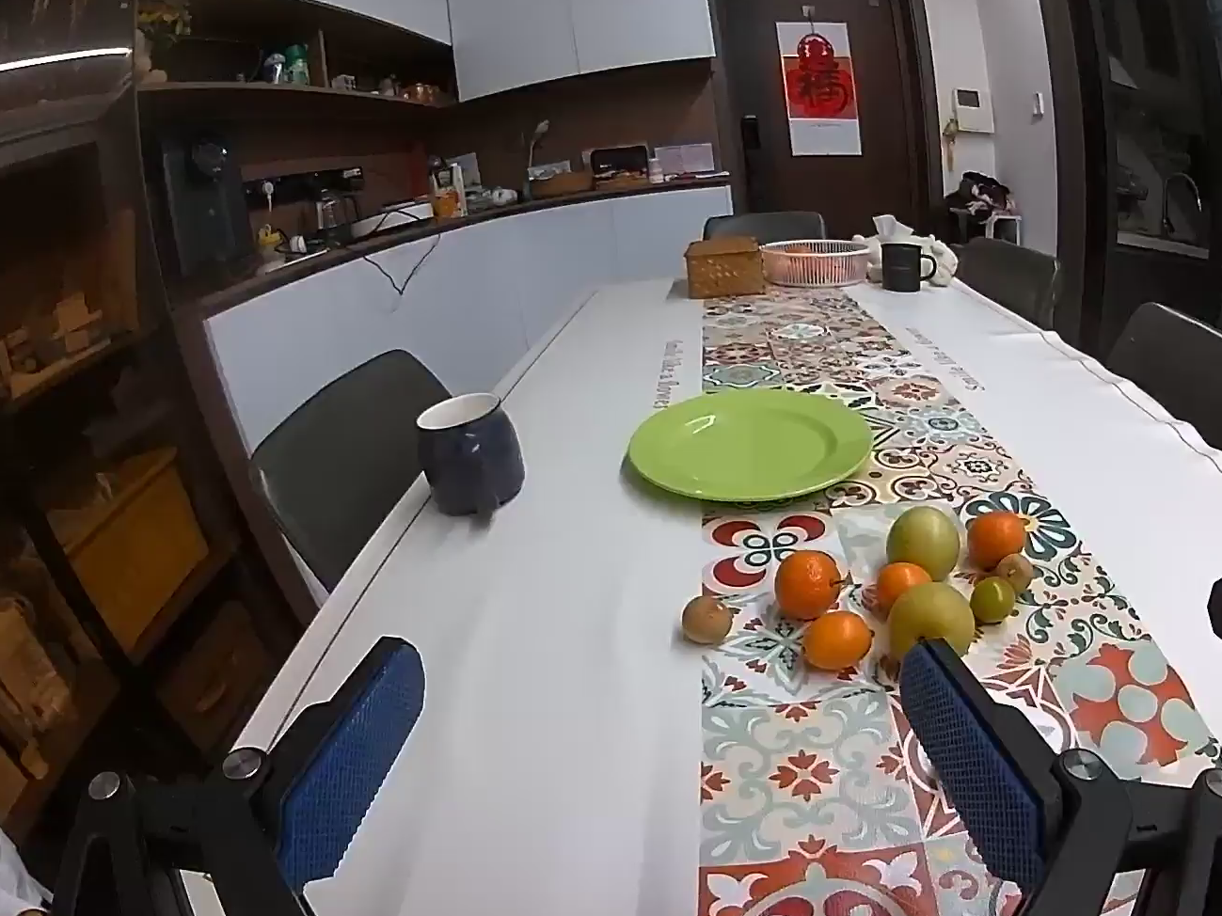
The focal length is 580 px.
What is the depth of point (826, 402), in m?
0.557
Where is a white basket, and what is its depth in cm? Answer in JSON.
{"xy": [801, 261], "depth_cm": 113.2}
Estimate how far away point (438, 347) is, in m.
1.534
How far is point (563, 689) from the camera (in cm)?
30.9
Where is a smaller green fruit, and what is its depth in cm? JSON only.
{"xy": [994, 601], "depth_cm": 29.2}
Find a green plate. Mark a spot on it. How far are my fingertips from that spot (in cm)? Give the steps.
Where the fingertips would meet: pixel (660, 628), depth ~ 13.1 cm
Green plate: pixel (759, 444), depth ~ 52.8 cm
Forward = object depth - fingertip depth = 52.8 - 13.1 = 39.7 cm
Right of the fingertips ~ 9.1 cm
Down from the fingertips ~ -6.6 cm
Total distance = sqrt(forward**2 + right**2 + down**2) = sqrt(39.7**2 + 9.1**2 + (-6.6)**2) = 41.3 cm
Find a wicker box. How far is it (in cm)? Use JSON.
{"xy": [722, 265], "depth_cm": 110.7}
